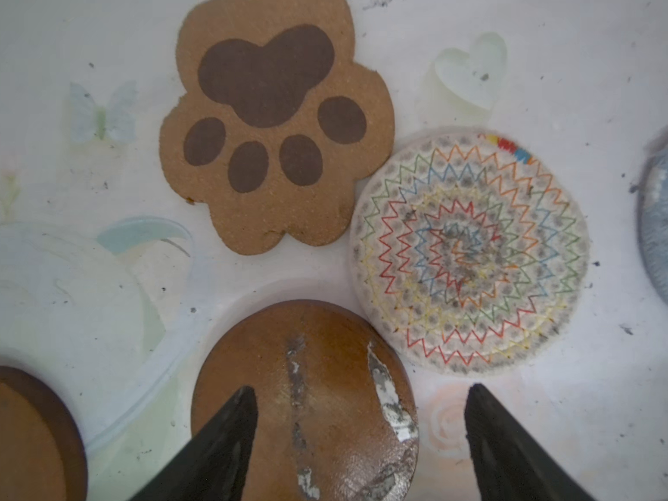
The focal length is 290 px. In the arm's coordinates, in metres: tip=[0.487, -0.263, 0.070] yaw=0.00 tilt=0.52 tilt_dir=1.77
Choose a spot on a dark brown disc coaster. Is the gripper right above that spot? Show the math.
Dark brown disc coaster: at (313, 393)
Going straight down, the gripper lands at: (369, 361)
Error right in the image ≈ -0.026 m
Error up in the image ≈ -0.016 m
Image right, in the arm's axes = (cos(yaw), sin(yaw)) = (cos(0.00), sin(0.00)) = (1.000, 0.000)
Image up, in the arm's axes = (-sin(yaw), cos(yaw)) = (0.000, 1.000)
Move = error right · image right + error up · image up = -0.026 · (1.000, 0.000) + (-0.016) · (0.000, 1.000) = (-0.026, -0.016) m
Target = tip + move = (0.487, -0.263) + (-0.026, -0.016) = (0.461, -0.279) m
Length of the move = √((-0.026)² + (-0.016)²) = 0.031 m
Lined up (within 0.02 m)? 0.031 ≥ 0.02, so no
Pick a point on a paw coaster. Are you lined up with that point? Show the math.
Paw coaster: at (272, 124)
Going straight down, the gripper lands at: (369, 361)
Error right in the image ≈ -0.047 m
Error up in the image ≈ 0.105 m
Image right, in the arm's axes = (cos(yaw), sin(yaw)) = (cos(0.00), sin(0.00)) = (1.000, 0.000)
Image up, in the arm's axes = (-sin(yaw), cos(yaw)) = (0.000, 1.000)
Move = error right · image right + error up · image up = -0.047 · (1.000, 0.000) + 0.105 · (0.000, 1.000) = (-0.047, 0.105) m
Target = tip + move = (0.487, -0.263) + (-0.047, 0.105) = (0.440, -0.158) m
Length of the move = √((-0.047)² + 0.105²) = 0.115 m
Lined up (within 0.02 m)? 0.115 ≥ 0.02, so no
